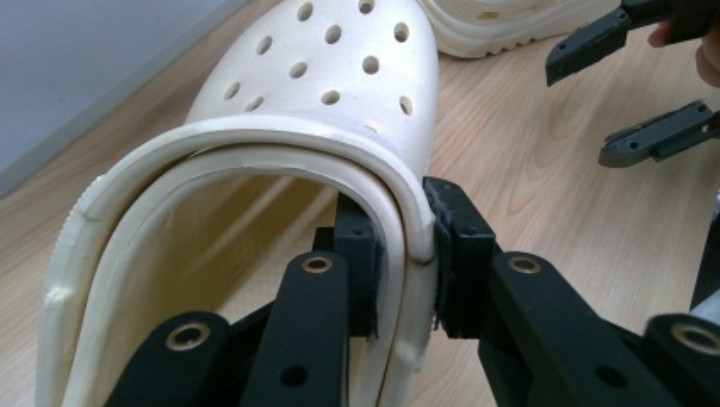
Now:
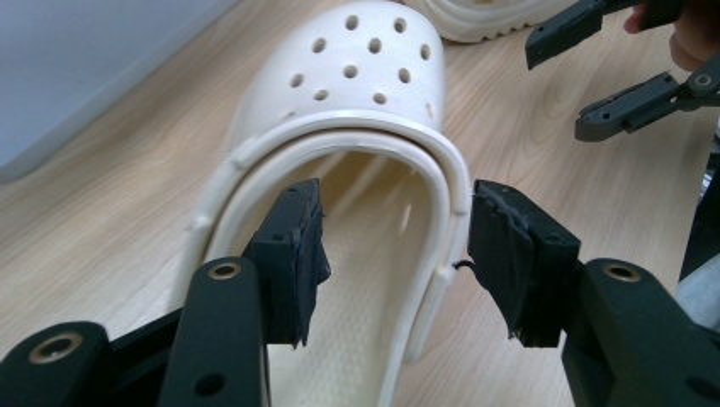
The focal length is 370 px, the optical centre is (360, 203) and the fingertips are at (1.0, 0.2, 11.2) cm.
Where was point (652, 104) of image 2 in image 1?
[684, 133]
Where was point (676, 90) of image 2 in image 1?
[709, 120]
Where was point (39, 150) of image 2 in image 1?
[16, 173]
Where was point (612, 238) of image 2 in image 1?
[618, 267]
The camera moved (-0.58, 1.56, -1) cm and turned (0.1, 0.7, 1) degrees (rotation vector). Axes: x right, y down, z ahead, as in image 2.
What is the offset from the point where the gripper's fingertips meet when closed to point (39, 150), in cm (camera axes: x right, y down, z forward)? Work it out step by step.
In image 1: (16, 173)
Lens distortion: small
Corrected for the turn = (16, 173) rotated by (-0.1, -0.7, -1) degrees = (7, 179)
Disparity in x = 7 - 39 = -32 px
Pixels from centre = 7 - 360 = -353 px
Depth = (focal length · move right - pixels from centre · move ahead) / disparity = (370 · (-0.58) - (-353) · (-1)) / (-32) = (-214.6 - 353) / (-32) = -567.6 / (-32) = 17.7 cm
Right of the camera ≈ -15.5 cm
Down from the camera ≈ -2.6 cm
Offset = (right, down, depth) - fingertips = (-15.5, -2.6, 17.7) - (1.0, 0.2, 11.2) = (-16.5, -2.8, 6.5) cm
If I closed now, would that point be between the fingertips? no
